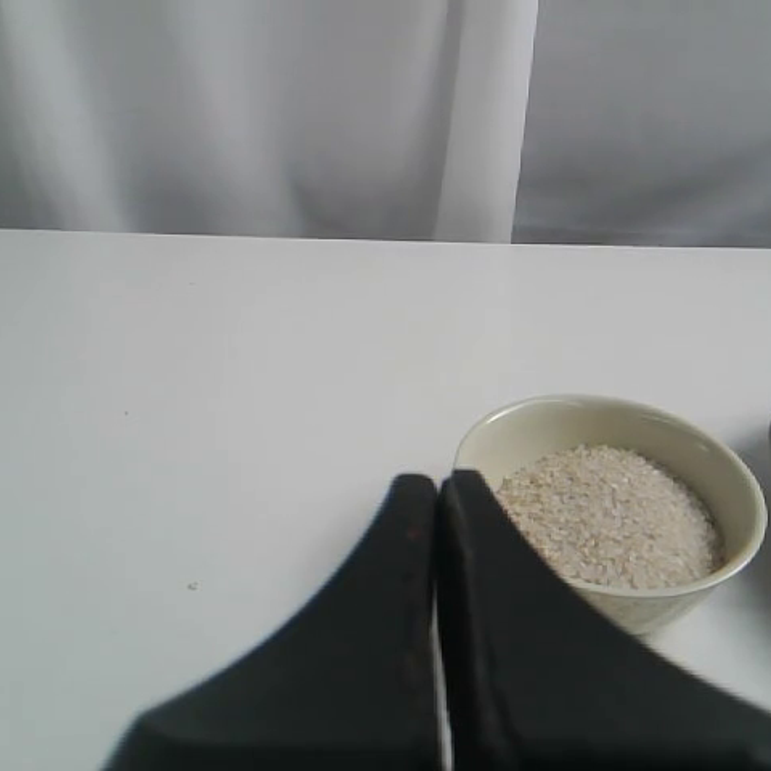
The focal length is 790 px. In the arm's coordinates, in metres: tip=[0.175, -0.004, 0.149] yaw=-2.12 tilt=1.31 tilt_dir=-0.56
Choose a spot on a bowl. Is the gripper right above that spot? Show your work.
Bowl: pixel (731, 481)
Spot straight below the gripper: below the picture
Gap right in the picture ≈ 0.135 m
Gap up in the picture ≈ 0.170 m
Picture right, in the arm's axes = (cos(yaw), sin(yaw)) = (cos(-2.12), sin(-2.12)) = (-0.522, -0.853)
Picture up, in the arm's axes = (-sin(yaw), cos(yaw)) = (0.853, -0.522)
Move = gap right · picture right + gap up · picture up = 0.135 · (-0.522, -0.853) + 0.170 · (0.853, -0.522) = (0.075, -0.204) m
Target = tip + move = (0.175, -0.004) + (0.075, -0.204) = (0.250, -0.208) m
Length of the move = √(0.075² + (-0.204)²) = 0.217 m
Lined up (within 0.02 m)? 0.217 ≥ 0.02, so no
